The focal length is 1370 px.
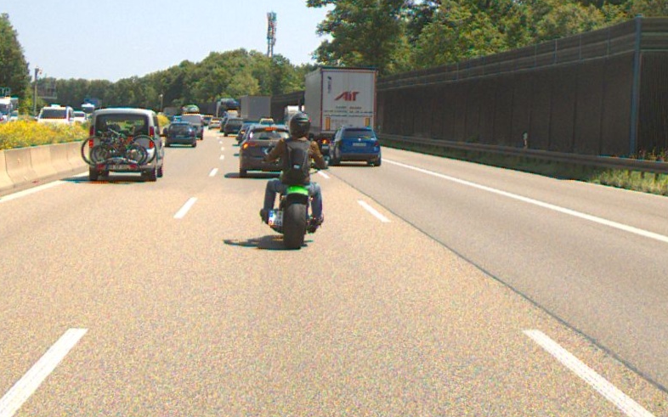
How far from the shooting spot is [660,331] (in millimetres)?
10586

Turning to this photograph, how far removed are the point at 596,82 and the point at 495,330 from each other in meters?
38.8

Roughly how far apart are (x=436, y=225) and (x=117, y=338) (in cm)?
1199

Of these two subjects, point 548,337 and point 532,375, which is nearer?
point 532,375

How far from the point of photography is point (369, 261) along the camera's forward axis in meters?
15.6

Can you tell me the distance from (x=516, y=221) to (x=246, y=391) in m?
15.0

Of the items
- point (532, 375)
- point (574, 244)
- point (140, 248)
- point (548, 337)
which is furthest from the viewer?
point (574, 244)

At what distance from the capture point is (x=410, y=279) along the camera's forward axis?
45.4ft

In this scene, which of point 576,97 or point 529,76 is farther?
point 529,76

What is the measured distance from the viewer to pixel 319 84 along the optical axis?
205 ft

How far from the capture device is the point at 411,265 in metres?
15.2

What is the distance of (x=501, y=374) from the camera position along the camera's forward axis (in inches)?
342

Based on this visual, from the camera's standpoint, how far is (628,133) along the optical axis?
43435 mm

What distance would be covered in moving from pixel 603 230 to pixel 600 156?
71.4 feet

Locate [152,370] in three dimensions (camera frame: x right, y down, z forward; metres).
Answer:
(-1.11, 0.95, 8.49)

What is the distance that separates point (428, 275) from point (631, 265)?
271 cm

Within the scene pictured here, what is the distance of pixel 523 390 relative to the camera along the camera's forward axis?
8081mm

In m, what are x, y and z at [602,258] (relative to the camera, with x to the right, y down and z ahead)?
(3.15, 0.56, 16.26)

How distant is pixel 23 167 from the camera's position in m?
33.4

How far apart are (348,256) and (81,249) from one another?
128 inches

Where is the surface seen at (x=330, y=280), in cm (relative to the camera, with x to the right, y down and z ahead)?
(-4, 67, 1358)

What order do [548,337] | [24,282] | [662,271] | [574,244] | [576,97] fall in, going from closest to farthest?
[548,337] < [24,282] < [662,271] < [574,244] < [576,97]

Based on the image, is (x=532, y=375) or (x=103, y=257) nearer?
(x=532, y=375)
